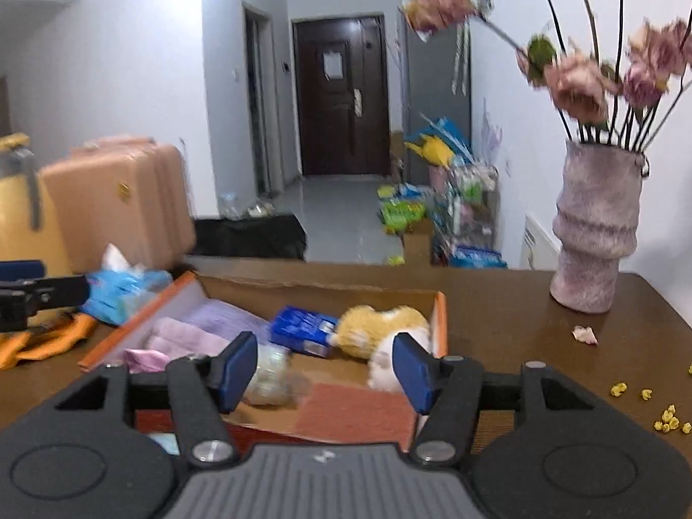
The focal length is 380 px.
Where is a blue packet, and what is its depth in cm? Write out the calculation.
Pixel: (302, 332)
Edges: (270, 323), (331, 338)
Size in the image = √((331 − 270)² + (338 − 323)²) = 63 px
Actual size ≈ 7.3 cm
Depth = focal length × actual size ÷ size in the image = 380 × 7.3 ÷ 63 = 44.0 cm
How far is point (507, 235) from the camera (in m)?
1.686
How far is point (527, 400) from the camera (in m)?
0.070
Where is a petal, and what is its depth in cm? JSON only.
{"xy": [584, 334], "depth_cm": 39.7}
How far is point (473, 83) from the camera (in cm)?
247.6
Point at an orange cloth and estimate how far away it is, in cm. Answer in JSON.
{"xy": [20, 342], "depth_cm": 43.3}
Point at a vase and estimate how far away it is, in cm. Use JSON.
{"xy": [595, 230], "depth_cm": 40.4}
